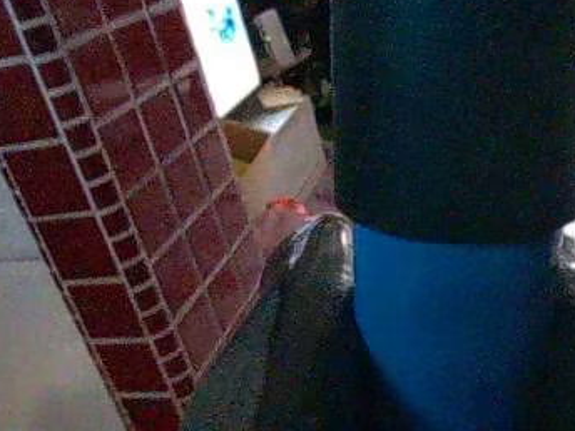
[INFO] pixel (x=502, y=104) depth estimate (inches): 2.3
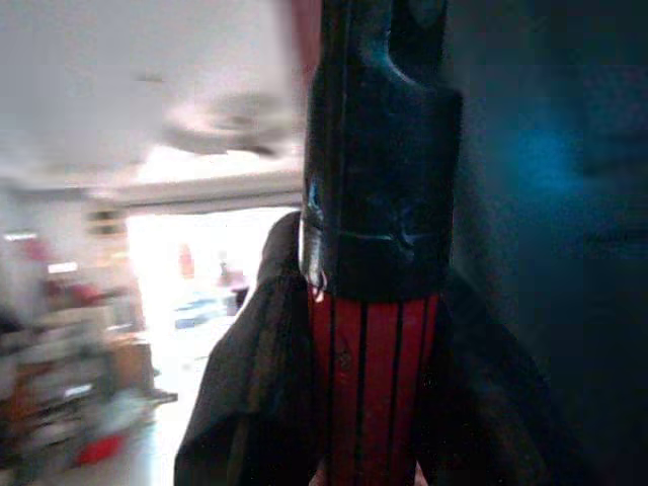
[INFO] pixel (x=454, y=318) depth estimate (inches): 2.6
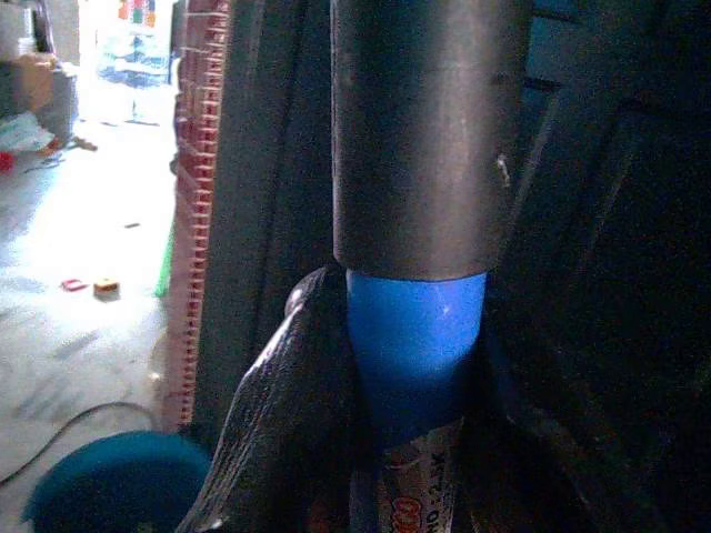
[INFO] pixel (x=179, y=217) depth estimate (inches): 28.5
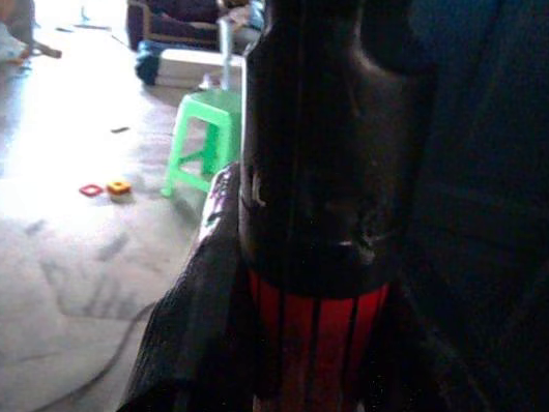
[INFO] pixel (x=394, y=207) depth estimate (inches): 2.2
